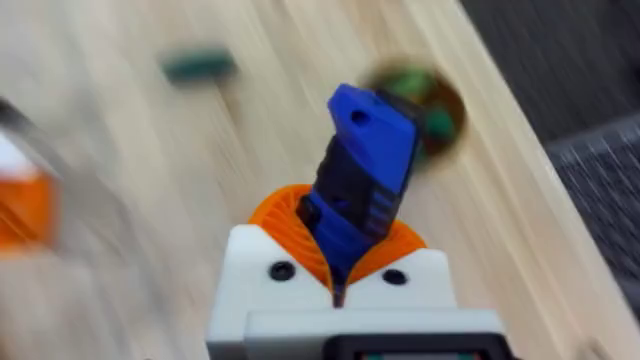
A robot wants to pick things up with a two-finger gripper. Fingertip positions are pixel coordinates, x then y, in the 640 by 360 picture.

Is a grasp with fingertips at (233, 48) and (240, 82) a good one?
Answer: No

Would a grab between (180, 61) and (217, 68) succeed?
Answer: No

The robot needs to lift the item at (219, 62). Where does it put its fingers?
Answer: [[194, 47], [204, 83]]

